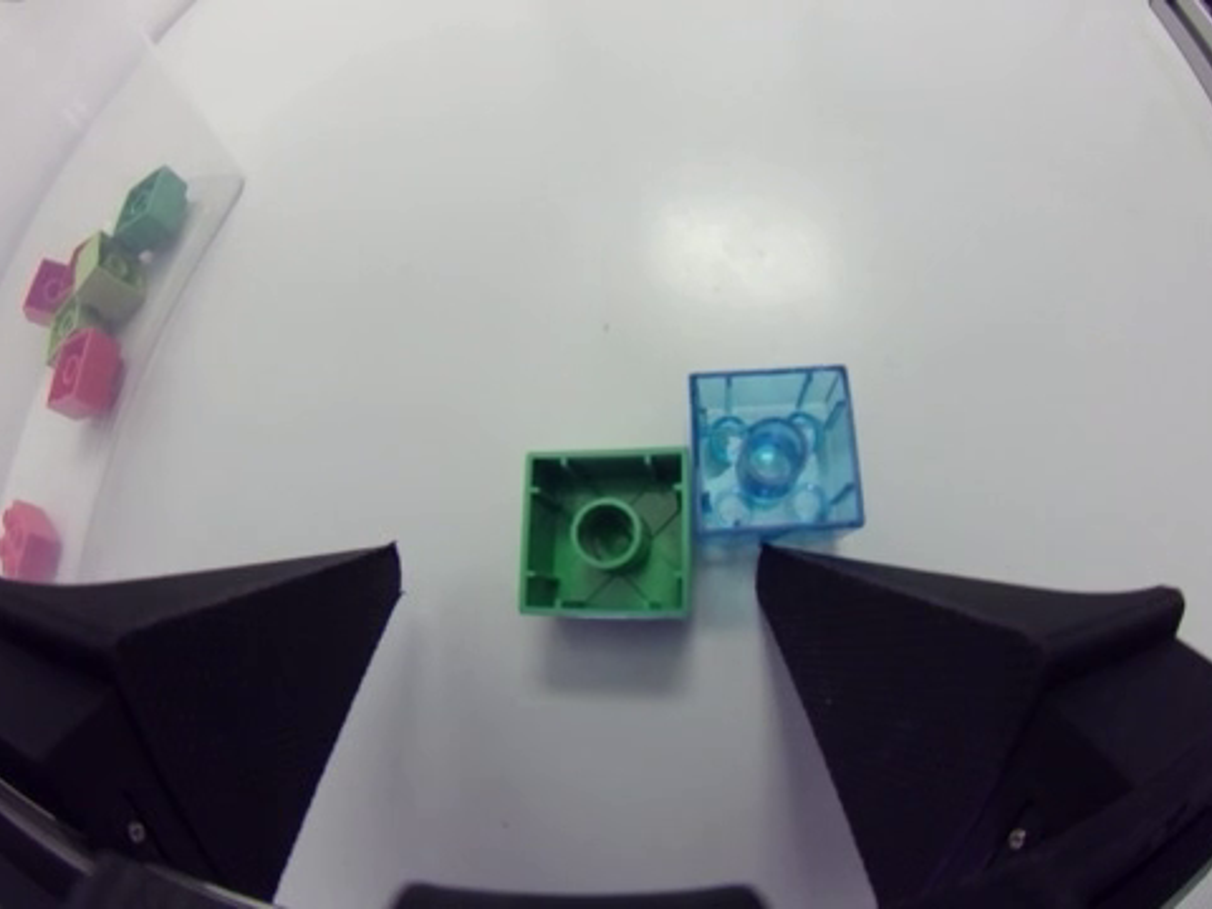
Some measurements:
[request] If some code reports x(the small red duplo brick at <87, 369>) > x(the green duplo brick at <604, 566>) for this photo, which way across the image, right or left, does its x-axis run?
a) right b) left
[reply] b
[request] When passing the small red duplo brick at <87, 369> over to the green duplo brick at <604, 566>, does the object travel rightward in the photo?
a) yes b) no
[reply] a
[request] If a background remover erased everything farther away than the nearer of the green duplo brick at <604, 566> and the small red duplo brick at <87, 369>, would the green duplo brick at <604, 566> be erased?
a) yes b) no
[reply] b
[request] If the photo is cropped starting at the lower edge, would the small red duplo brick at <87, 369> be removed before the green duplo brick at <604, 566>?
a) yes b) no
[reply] b
